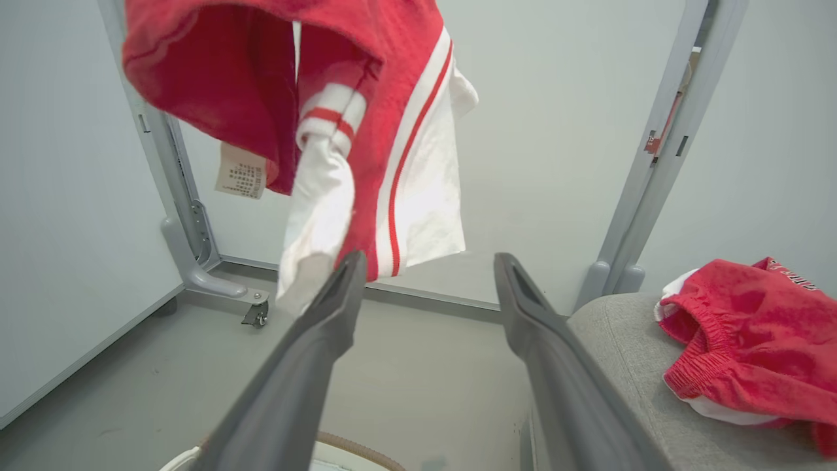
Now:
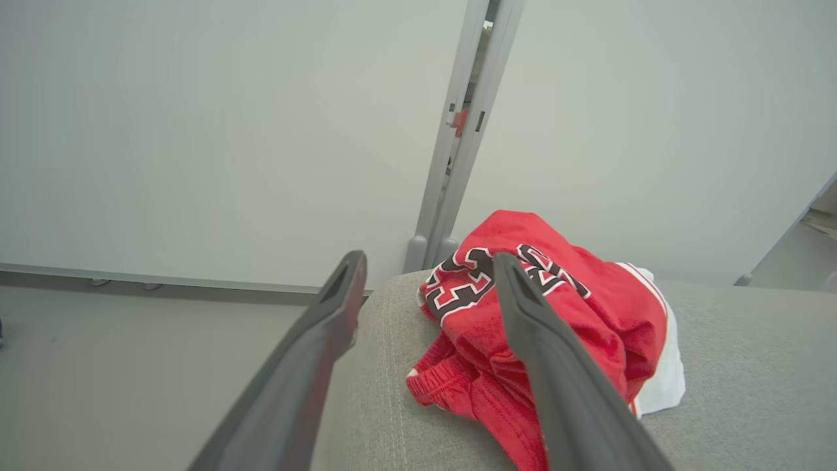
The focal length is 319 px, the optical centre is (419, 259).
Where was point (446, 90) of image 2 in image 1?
[647, 117]
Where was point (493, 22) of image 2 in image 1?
[702, 48]
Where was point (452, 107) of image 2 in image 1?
[652, 134]
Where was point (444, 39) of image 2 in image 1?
[648, 71]
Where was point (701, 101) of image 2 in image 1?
out of view
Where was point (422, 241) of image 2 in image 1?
[605, 267]
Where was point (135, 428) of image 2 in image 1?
[355, 402]
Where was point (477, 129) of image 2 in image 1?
[678, 154]
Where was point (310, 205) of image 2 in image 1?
[498, 229]
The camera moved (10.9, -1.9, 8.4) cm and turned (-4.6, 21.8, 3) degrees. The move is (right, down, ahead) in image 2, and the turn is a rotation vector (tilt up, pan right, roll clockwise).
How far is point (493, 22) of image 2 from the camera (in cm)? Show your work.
In image 1: (702, 48)
Lens distortion: too large to triangulate
Estimated depth ~ 49.8 cm
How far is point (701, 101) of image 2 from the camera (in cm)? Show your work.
In image 1: out of view, so can't triangulate
Estimated depth ~ 59.9 cm
